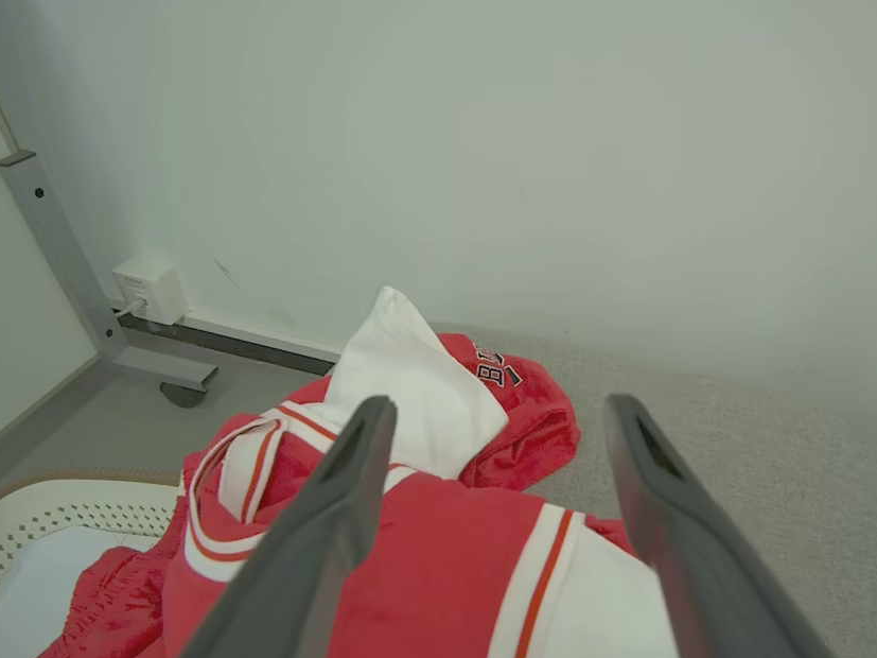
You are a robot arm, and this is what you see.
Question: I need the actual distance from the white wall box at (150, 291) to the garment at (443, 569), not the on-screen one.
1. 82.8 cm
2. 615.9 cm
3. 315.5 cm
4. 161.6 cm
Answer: 1.

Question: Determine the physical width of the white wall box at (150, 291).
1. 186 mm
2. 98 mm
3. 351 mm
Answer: 2.

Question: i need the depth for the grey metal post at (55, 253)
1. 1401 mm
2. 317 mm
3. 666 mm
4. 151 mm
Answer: 3.

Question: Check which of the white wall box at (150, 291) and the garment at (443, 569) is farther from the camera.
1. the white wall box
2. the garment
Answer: 1.

